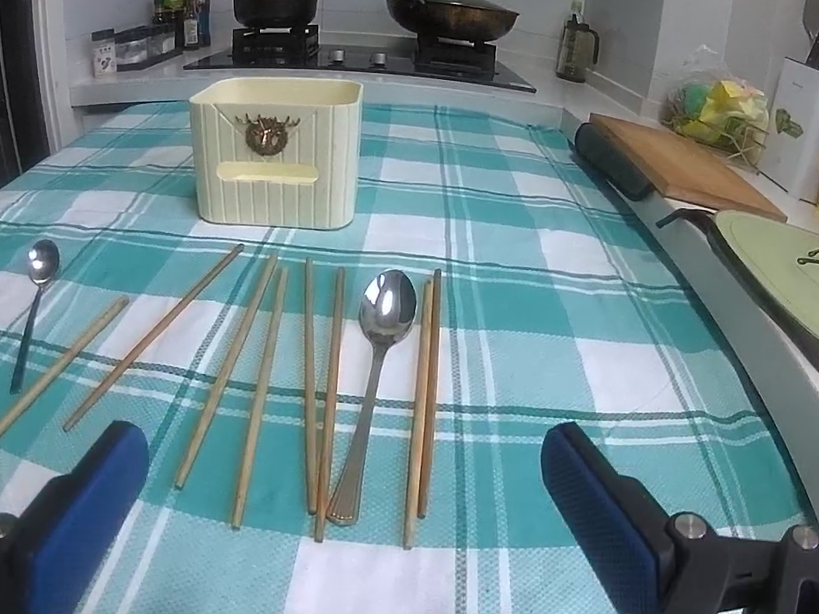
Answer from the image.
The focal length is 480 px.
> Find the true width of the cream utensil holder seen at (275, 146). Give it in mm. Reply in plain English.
Measured across, the cream utensil holder seen at (275, 146) comes to 154 millimetres.
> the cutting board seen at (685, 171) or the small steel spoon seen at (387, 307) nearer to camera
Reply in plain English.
Out of the cutting board seen at (685, 171) and the small steel spoon seen at (387, 307), closest to the camera is the small steel spoon.
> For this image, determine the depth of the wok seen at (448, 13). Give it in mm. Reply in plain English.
Judging by eye, the wok seen at (448, 13) is 857 millimetres from the camera.
